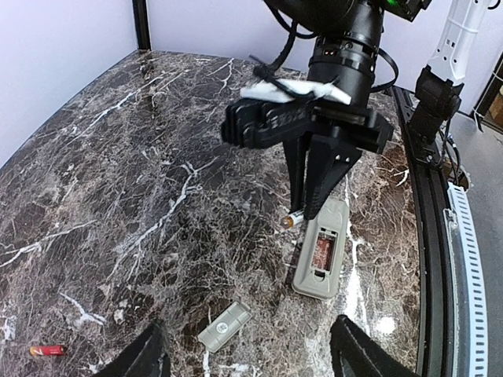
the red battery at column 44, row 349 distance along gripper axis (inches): 1.8
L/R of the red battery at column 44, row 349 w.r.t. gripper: left
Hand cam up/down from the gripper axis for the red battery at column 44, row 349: down
